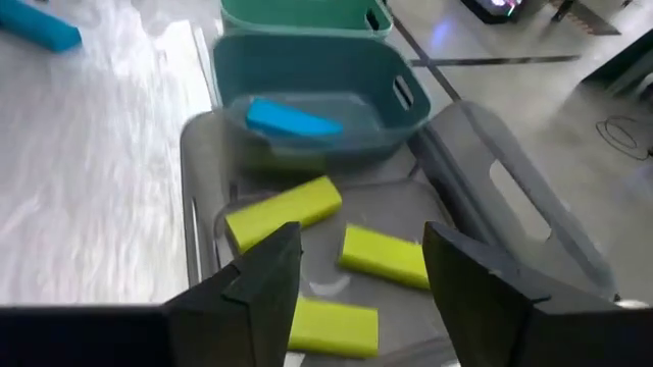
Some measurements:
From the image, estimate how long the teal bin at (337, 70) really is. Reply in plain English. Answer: In real life, the teal bin at (337, 70) is about 17.1 cm long.
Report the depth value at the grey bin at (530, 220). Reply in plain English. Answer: Looking through the camera, the grey bin at (530, 220) is about 20.5 cm away.
